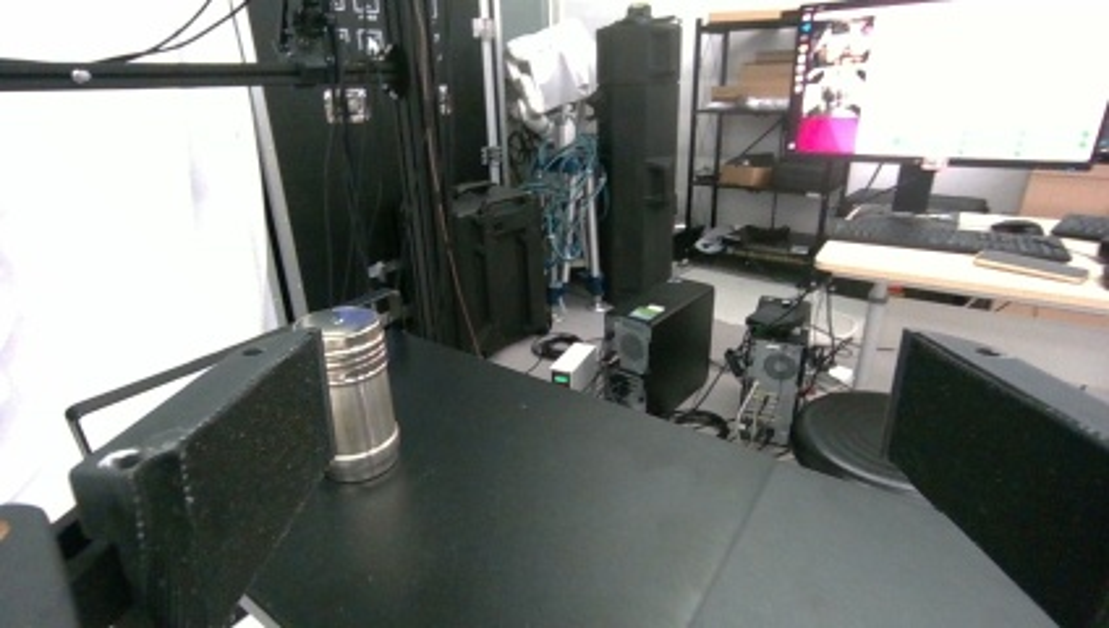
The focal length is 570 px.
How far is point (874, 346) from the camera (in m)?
1.477
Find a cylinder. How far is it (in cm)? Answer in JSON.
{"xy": [357, 357], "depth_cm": 25.9}
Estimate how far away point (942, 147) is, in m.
1.285
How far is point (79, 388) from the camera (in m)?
1.434
